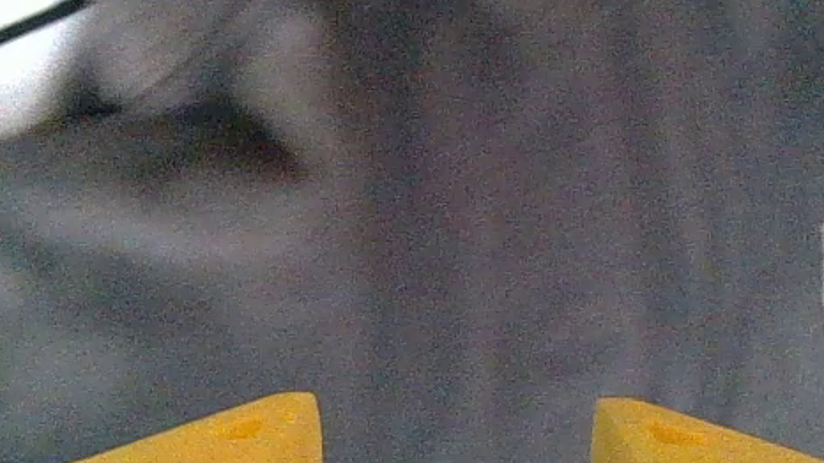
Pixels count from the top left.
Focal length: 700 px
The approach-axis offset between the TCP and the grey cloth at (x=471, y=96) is 6.6 inches.
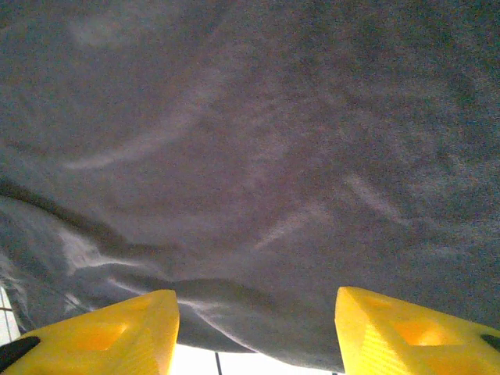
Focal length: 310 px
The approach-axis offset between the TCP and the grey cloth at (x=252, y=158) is 5.3 inches.
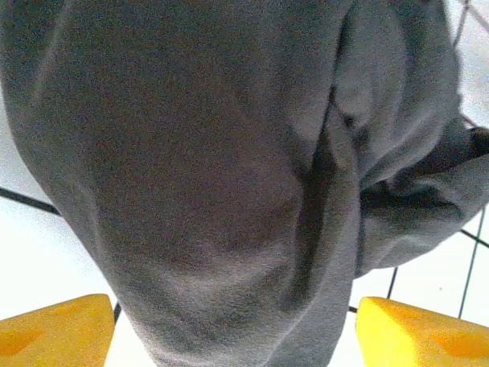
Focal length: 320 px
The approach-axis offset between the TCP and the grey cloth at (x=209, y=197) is 2.2 inches.
